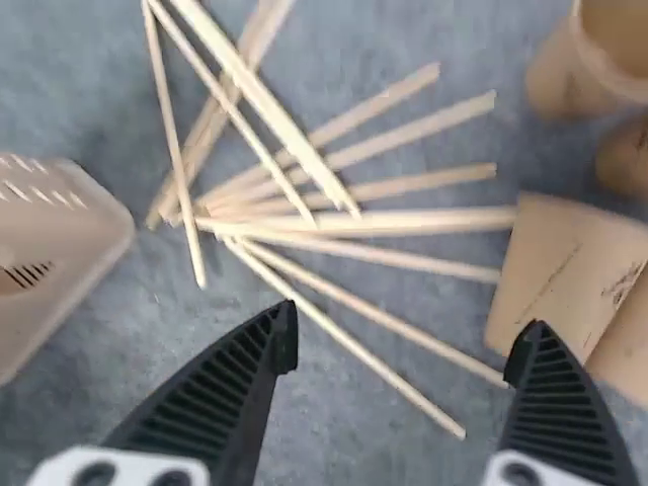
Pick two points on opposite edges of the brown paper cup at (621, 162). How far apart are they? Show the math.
Actual size ≈ 4.2 cm
Opposite edges: (621, 125), (621, 193)
Size in the image = 193 - 125 = 68 px
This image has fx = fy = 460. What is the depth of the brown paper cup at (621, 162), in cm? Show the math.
Distance = focal length * actual size / size in the image = 460 * 4.2 / 68 = 28.4 cm
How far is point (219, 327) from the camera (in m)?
0.285
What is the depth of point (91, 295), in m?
0.287
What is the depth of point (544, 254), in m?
0.231
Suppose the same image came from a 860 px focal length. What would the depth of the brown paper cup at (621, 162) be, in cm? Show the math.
Distance = focal length * actual size / size in the image = 860 * 4.2 / 68 = 53.1 cm
